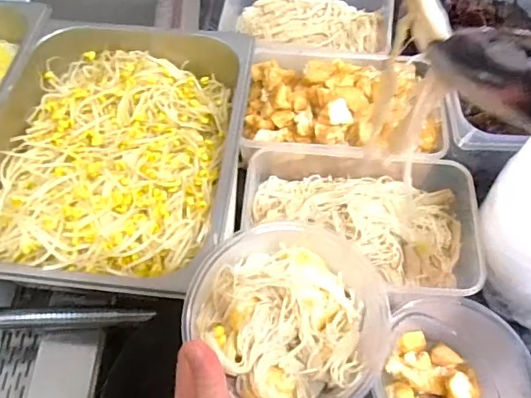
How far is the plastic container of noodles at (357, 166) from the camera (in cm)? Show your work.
Endpoints: (242, 208), (480, 233)
Real span ≈ 25.8 cm
Span in pixels = √((480 - 242)² + (233 - 208)²) = 239 px
Focal length ≈ 510 px
Distance = focal length × real span / span in pixels = 510 × 25.8 / 239 = 55.1 cm
